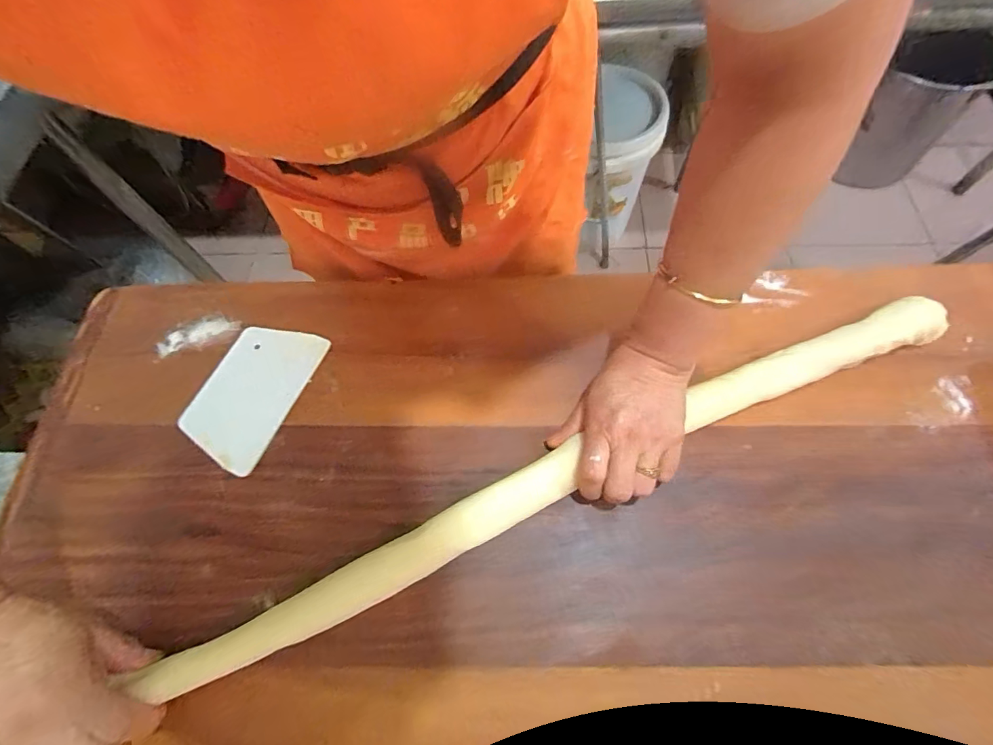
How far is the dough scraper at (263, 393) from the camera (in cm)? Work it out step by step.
Endpoints: (308, 333), (222, 469)
Actual span: about 16.3 cm
Span in the image = sqrt((308 - 222)^2 + (469 - 333)^2) = 161 px
Focal length: about 440 px
Depth = focal length * actual span / span in the image = 440 * 16.3 / 161 = 44.5 cm
